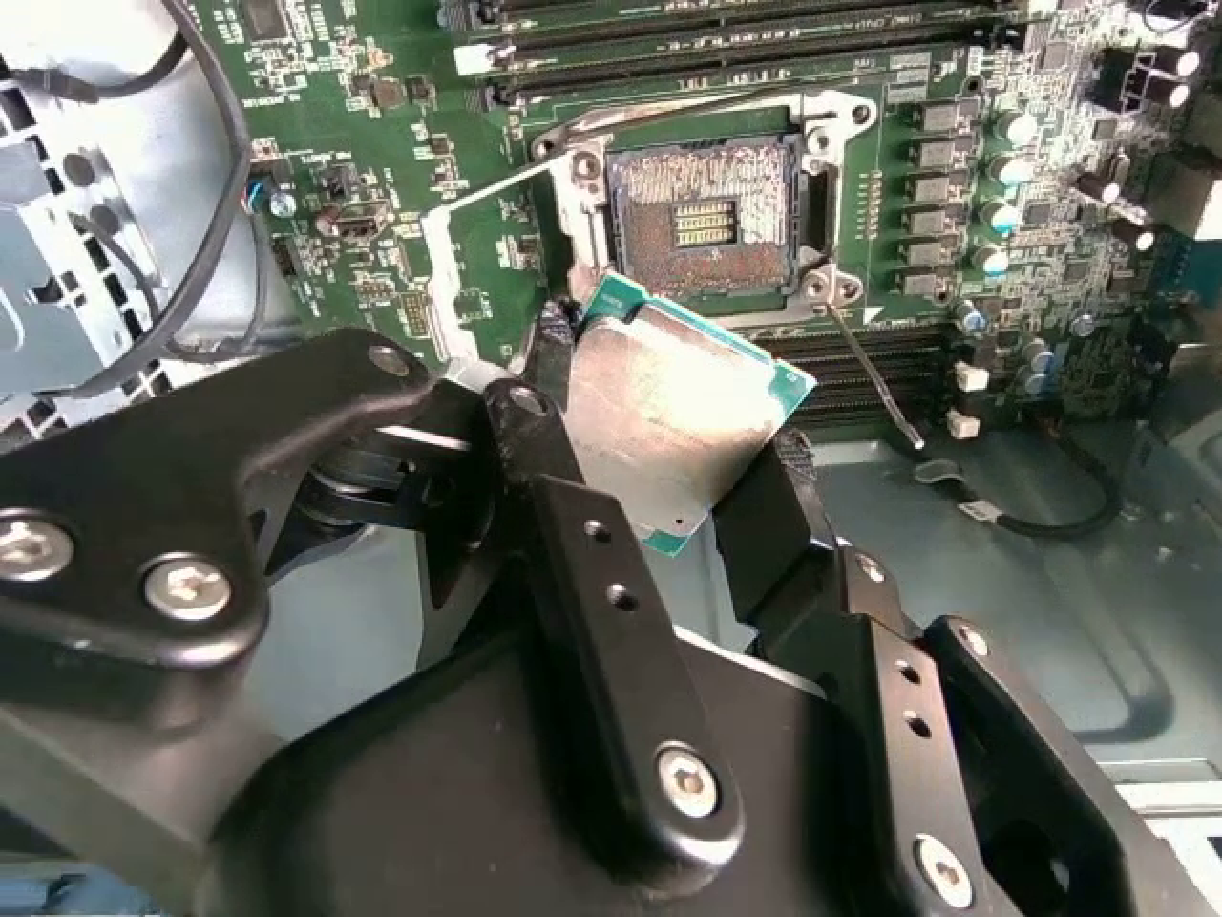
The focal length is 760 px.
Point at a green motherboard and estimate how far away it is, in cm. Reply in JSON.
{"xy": [923, 170], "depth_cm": 23.0}
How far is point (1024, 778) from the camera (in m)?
0.095
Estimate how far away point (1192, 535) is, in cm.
22.0
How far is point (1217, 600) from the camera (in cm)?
20.9
